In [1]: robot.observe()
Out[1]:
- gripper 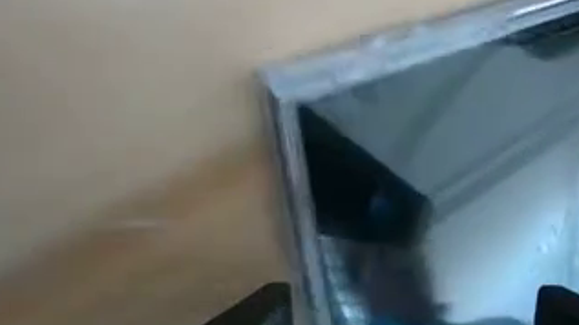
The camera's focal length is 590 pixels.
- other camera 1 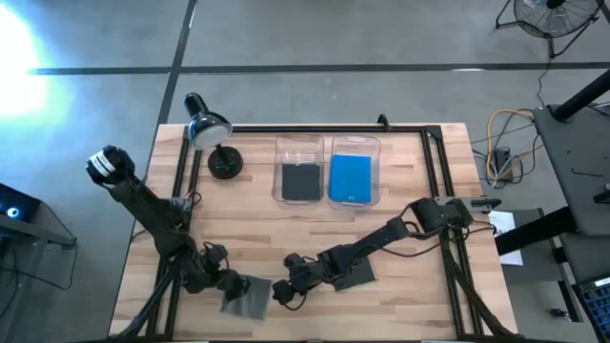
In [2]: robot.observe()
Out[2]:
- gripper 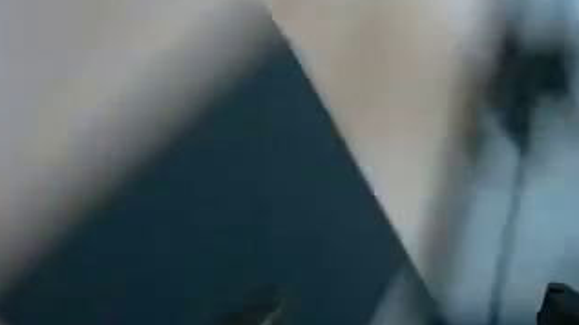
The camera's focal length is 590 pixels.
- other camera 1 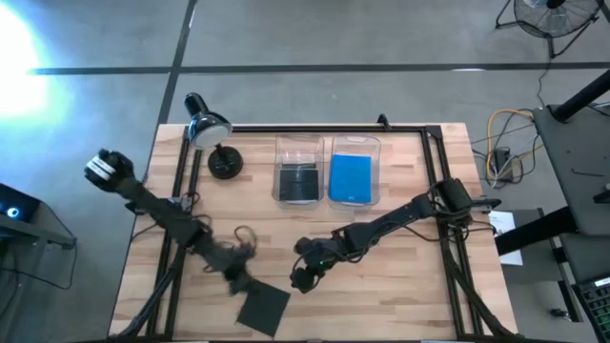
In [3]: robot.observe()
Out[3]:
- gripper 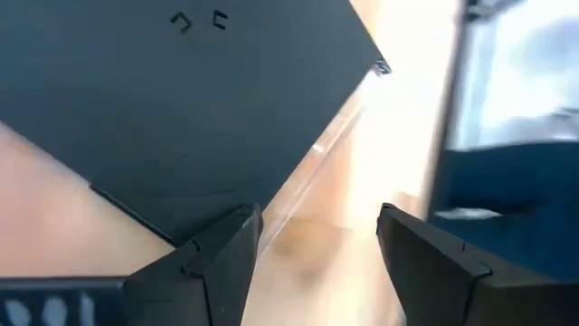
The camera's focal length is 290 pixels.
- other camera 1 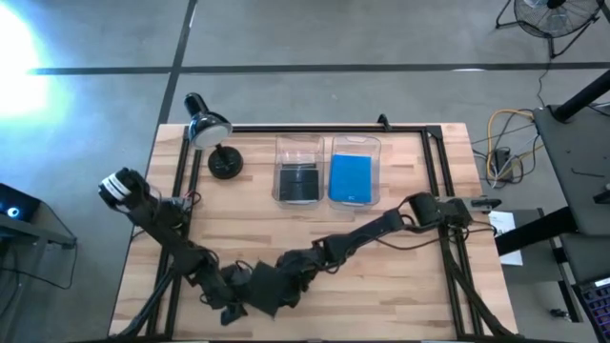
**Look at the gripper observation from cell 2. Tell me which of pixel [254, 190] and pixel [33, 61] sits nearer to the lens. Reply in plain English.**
Looks like pixel [33, 61].

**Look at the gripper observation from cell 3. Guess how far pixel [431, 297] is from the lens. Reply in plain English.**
Close to 7.3 centimetres.

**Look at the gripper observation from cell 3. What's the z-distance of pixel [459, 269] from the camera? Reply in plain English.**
I'd estimate 6.2 centimetres.

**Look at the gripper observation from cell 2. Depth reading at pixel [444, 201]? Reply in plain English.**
Close to 25.0 centimetres.

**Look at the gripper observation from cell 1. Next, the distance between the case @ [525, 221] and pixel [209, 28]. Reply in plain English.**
Around 8.7 centimetres.

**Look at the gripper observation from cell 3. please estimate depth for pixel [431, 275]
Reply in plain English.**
About 7.2 centimetres from the camera.

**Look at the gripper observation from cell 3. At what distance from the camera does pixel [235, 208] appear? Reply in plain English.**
I'd say 9.4 centimetres.

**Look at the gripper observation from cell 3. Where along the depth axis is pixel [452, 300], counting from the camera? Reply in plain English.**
About 6.4 centimetres from the camera.

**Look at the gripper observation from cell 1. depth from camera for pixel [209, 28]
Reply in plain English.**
Estimated at 8.3 centimetres.

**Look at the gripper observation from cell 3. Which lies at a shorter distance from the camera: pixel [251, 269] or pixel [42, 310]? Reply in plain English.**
It's pixel [42, 310].

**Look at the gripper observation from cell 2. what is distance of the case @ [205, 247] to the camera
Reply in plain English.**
That's 16.7 centimetres.

